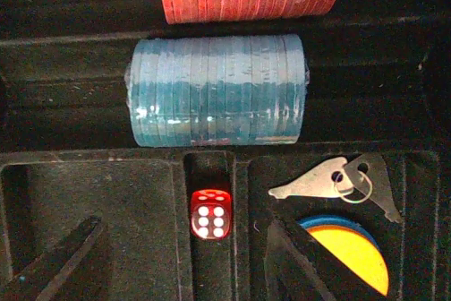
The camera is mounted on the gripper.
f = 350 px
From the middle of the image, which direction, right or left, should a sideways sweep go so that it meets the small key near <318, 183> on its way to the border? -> right
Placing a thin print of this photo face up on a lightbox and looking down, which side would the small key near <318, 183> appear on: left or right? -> right
